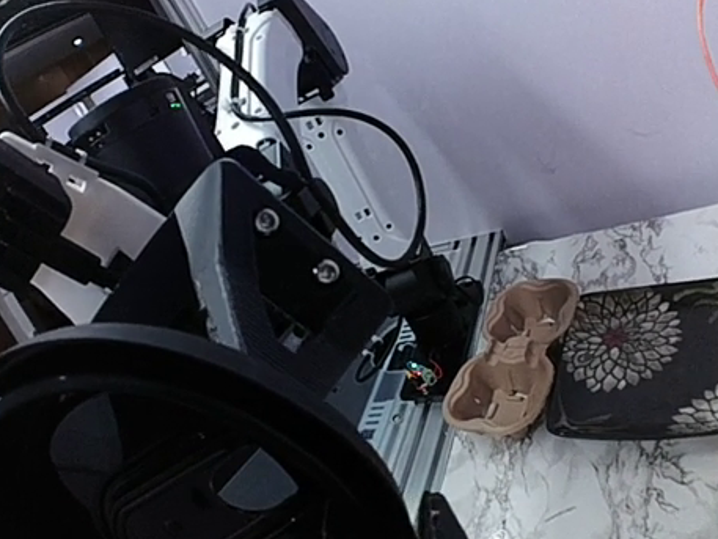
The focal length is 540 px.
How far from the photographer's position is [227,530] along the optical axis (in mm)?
97

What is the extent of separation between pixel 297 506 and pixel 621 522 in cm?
39.1

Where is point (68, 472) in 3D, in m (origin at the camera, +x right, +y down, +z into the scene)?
(-0.059, 0.041, 0.094)

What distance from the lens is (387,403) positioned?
24.77 inches

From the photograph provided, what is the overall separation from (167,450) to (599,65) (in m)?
0.675

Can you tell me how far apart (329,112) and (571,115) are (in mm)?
352

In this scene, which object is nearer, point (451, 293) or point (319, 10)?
point (451, 293)

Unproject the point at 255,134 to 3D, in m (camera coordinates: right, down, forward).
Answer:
(-0.066, -0.085, 0.330)

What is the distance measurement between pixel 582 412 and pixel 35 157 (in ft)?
1.557

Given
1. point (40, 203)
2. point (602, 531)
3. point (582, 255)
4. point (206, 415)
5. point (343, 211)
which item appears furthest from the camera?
point (582, 255)

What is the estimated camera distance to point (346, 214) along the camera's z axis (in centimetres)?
55.0

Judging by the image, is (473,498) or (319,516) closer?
(319,516)

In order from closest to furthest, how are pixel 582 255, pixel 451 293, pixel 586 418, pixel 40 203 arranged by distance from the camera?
pixel 40 203 → pixel 586 418 → pixel 451 293 → pixel 582 255

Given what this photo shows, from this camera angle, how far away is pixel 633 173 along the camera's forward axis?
0.673m

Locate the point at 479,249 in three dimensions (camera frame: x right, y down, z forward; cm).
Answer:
(18.2, -3.0, 80.2)

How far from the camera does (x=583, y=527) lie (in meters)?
0.387

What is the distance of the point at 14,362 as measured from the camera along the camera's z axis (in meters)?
0.070

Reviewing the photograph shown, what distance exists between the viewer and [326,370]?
110mm

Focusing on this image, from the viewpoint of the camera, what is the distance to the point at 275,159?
30.6 cm

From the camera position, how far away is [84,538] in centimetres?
9.6

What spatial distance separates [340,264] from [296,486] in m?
0.069

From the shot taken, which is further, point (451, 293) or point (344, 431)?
point (451, 293)

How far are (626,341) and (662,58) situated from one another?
1.163 ft
